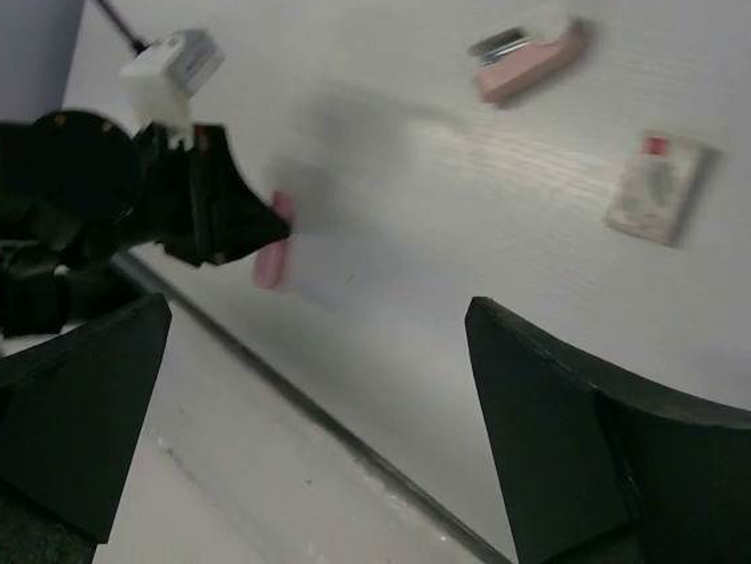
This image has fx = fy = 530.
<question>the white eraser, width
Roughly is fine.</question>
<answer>Around 4 cm across.</answer>
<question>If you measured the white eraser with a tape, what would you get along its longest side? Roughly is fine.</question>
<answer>Probably 5 cm.</answer>
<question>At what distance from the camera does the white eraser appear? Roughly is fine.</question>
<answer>Close to 27 cm.</answer>
